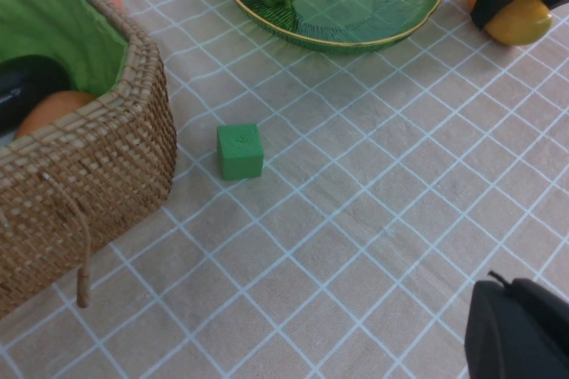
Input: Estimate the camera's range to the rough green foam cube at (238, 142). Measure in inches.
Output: 15.8
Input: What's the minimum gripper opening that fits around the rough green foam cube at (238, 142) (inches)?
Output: 1.5
